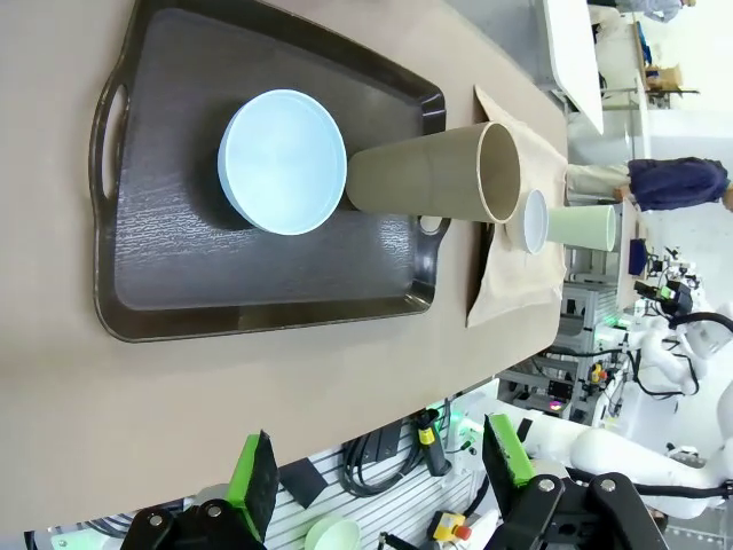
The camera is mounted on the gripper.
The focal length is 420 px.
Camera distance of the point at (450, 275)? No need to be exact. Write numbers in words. sixty-nine centimetres
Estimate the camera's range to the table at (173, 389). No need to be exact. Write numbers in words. thirty-three centimetres
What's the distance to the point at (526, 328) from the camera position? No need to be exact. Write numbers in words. ninety-three centimetres
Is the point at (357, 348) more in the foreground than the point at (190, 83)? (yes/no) no
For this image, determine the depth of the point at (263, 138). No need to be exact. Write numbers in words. thirty-three centimetres
